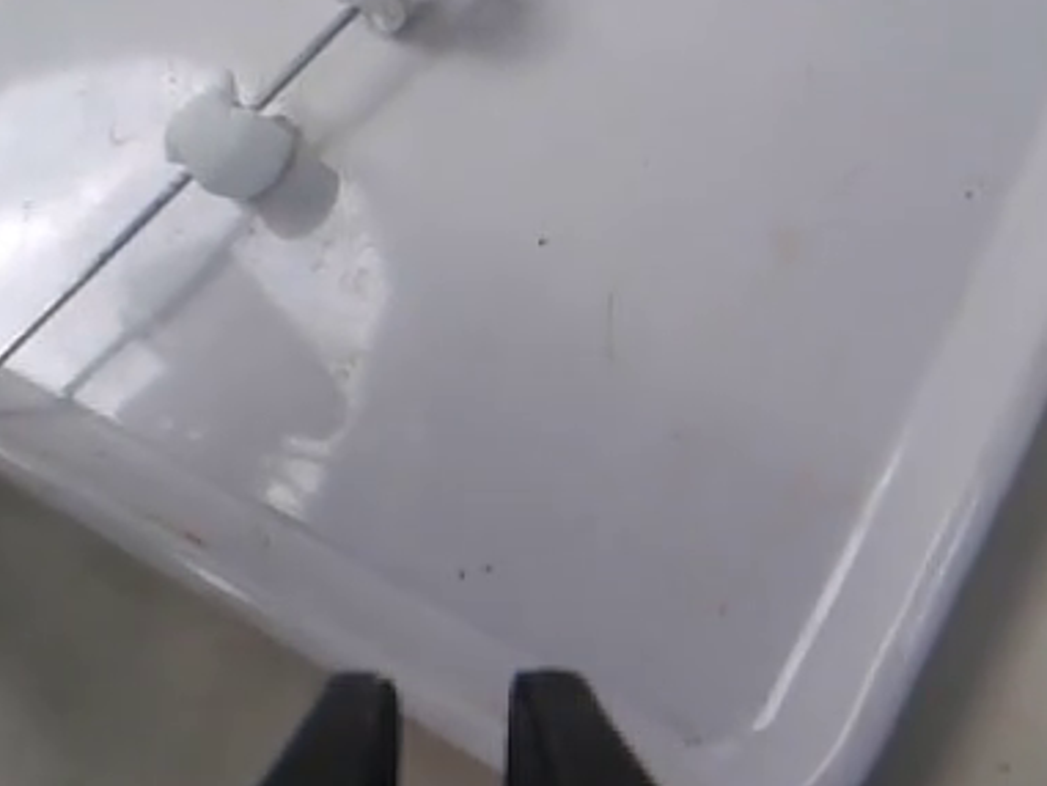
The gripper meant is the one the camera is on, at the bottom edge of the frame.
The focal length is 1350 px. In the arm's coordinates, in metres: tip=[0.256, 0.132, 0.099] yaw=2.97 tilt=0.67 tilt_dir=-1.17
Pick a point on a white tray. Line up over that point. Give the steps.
White tray: at (644, 383)
Going straight down, the gripper lands at: (709, 732)
Offset right in the image ≈ -0.011 m
Offset up in the image ≈ 0.060 m
Image right, in the arm's axes = (cos(yaw), sin(yaw)) = (cos(2.97), sin(2.97)) = (-0.985, 0.171)
Image up, in the arm's axes = (-sin(yaw), cos(yaw)) = (-0.171, -0.985)
Move = offset right × image right + offset up × image up = -0.011 × (-0.985, 0.171) + 0.060 × (-0.171, -0.985) = (0.001, -0.061) m
New position = tip + move = (0.256, 0.132) + (0.001, -0.061) = (0.257, 0.071) m
Distance to move = √(0.001² + (-0.061)²) = 0.061 m
Already lined up (within 0.02 m)? 0.061 ≥ 0.02, so no
